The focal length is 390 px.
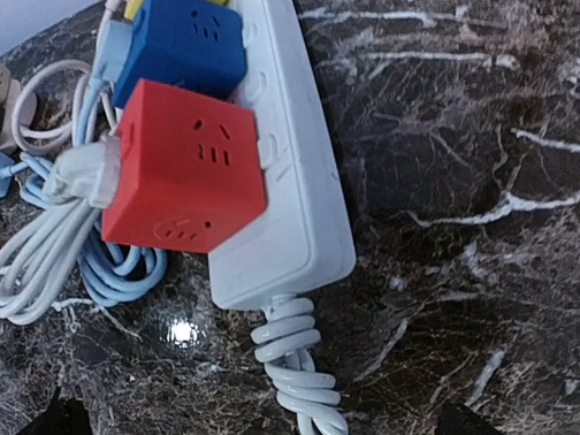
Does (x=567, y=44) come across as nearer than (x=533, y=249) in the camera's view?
No

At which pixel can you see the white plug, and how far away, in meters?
(85, 168), 0.158 meters

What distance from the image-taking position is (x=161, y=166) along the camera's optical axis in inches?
5.76

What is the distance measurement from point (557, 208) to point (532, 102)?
0.07 metres

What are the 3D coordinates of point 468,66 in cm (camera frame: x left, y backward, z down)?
(-11.9, -23.1, -10.0)

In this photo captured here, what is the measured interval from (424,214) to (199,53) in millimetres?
147

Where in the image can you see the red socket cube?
[189,162]

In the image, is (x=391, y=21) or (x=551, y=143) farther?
(x=391, y=21)

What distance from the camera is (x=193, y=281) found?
0.769 feet

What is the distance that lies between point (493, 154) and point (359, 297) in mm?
113

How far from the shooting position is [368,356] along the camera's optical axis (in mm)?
191

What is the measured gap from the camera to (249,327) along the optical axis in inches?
8.45

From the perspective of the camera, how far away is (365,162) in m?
0.23

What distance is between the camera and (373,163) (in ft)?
0.74

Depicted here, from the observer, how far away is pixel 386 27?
26.0 centimetres

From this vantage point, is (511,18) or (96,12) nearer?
(511,18)

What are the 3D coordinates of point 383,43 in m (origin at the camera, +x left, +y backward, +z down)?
(-0.067, -0.256, -0.123)

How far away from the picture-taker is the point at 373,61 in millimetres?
253

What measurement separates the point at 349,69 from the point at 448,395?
210 millimetres
